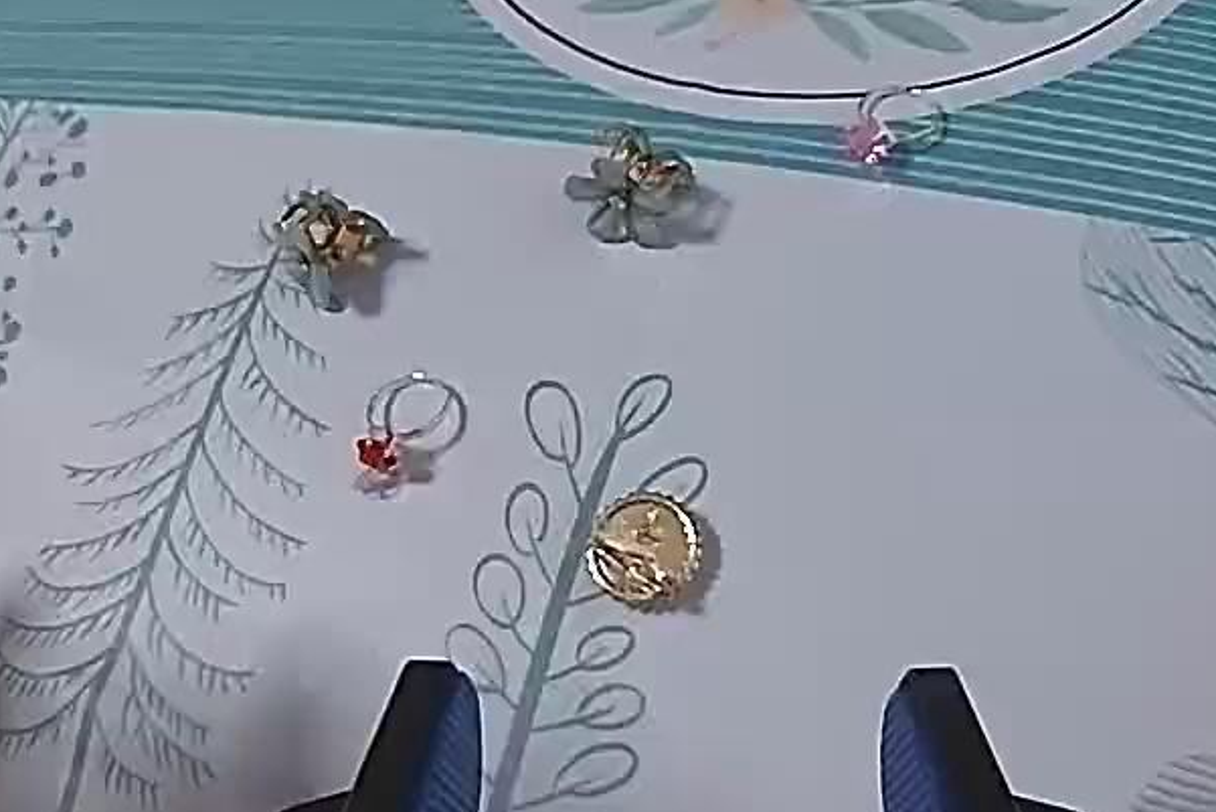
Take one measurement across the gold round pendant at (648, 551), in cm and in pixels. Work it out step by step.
Actual span: about 2.1 cm
Edges: (596, 523), (706, 582)
Apparent span = sqrt((706 - 596)^2 + (582 - 523)^2) = 125 px
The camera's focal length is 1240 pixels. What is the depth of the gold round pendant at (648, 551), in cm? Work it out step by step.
Distance = focal length * actual span / apparent span = 1240 * 2.1 / 125 = 20.8 cm
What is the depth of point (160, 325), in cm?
24.7
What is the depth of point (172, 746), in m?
0.20
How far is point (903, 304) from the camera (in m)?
0.22
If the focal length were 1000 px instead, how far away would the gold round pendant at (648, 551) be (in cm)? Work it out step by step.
Distance = focal length * actual span / apparent span = 1000 * 2.1 / 125 = 16.8 cm
